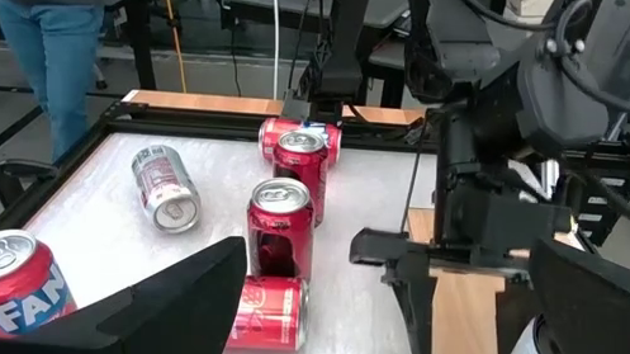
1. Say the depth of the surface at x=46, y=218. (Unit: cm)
53.0 cm
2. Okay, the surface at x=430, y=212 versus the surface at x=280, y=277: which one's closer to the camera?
the surface at x=280, y=277
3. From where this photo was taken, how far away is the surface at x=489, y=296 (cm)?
40.2 cm
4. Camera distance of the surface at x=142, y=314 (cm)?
6.7 cm
